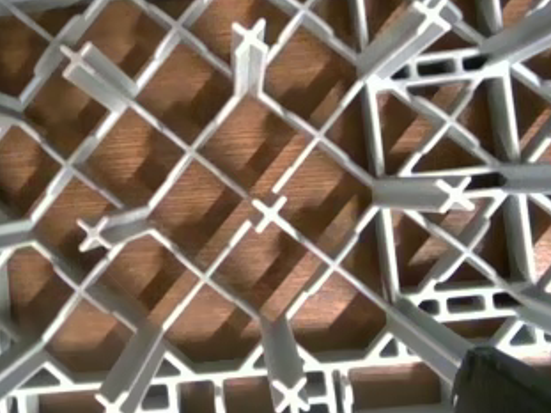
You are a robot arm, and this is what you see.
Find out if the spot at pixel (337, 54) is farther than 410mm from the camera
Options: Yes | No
No
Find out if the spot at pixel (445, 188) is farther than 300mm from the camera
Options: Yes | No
No
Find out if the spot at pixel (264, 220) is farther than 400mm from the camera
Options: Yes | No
No
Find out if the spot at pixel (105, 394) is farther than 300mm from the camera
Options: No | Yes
No
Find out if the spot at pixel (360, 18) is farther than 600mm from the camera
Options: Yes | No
No
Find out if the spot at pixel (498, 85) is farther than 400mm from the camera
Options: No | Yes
No
